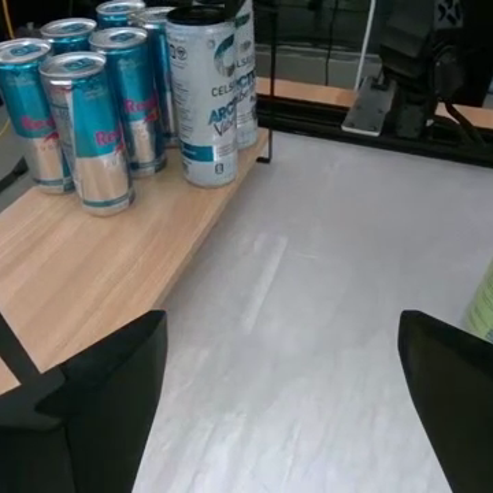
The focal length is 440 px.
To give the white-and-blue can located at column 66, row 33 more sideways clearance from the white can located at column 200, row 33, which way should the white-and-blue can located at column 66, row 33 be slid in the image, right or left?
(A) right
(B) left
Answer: B
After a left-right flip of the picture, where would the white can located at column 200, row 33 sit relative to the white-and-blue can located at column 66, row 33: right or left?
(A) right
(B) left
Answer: B
